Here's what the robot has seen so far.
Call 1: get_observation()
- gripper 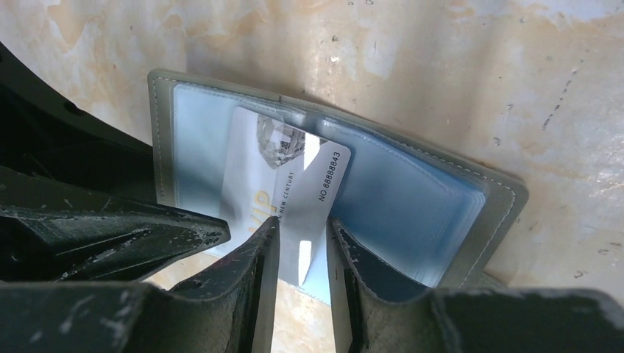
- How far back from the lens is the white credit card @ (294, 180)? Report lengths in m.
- 0.142 m
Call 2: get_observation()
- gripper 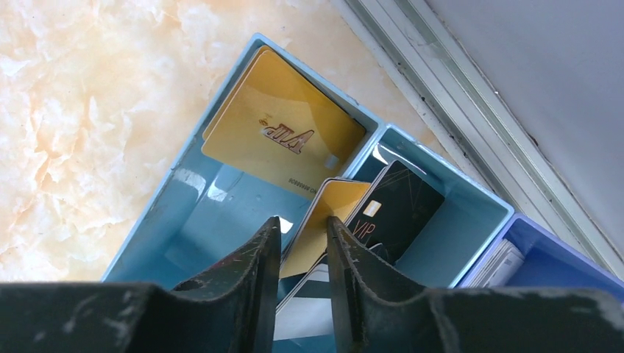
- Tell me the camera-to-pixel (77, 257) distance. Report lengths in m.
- 0.242 m
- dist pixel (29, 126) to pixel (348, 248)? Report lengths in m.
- 0.260 m
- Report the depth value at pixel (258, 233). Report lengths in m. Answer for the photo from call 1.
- 0.119 m
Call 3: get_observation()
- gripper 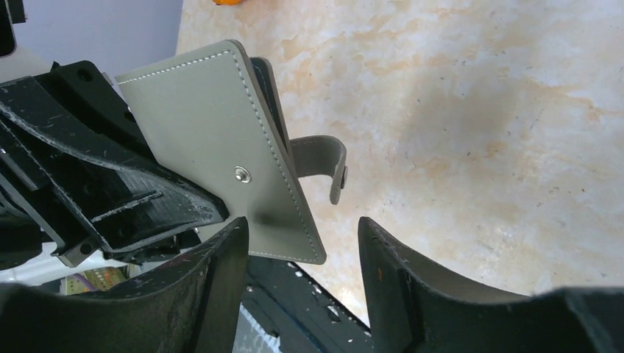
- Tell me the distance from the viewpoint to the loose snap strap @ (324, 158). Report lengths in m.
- 0.162 m
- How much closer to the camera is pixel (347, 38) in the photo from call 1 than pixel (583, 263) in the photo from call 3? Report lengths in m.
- 0.086 m
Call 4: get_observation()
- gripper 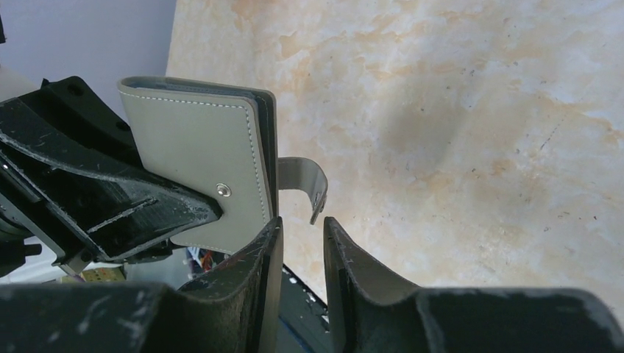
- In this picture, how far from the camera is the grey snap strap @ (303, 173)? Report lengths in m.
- 0.181 m
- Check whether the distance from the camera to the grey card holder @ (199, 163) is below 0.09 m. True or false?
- False
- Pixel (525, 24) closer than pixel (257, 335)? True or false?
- False
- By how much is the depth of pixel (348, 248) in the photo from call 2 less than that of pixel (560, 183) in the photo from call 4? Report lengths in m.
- 0.102 m
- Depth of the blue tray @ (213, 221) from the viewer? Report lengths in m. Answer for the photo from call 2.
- 0.230 m
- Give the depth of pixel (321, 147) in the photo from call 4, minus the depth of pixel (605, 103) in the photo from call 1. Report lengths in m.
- 0.253 m
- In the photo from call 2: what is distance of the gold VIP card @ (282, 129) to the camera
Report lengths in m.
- 0.161 m
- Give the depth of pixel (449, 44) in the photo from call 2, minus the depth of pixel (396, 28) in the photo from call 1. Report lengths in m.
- 0.139 m
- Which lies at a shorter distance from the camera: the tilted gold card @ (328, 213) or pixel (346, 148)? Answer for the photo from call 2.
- The tilted gold card @ (328, 213)
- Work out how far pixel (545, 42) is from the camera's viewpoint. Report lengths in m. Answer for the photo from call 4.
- 0.206 m
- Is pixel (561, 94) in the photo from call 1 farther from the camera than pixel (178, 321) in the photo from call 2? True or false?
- True
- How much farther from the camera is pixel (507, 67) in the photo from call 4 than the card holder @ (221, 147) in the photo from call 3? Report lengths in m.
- 0.089 m
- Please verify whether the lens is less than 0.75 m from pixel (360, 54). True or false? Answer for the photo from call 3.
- True
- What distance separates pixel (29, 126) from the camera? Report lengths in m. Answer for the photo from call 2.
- 0.230 m
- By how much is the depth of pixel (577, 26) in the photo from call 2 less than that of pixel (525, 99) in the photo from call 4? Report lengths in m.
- 0.058 m
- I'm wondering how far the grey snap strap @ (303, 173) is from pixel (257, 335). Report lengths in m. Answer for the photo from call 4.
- 0.112 m
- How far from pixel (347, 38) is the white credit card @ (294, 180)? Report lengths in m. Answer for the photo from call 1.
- 0.062 m
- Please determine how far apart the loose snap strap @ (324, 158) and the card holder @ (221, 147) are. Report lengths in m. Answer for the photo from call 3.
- 0.053 m
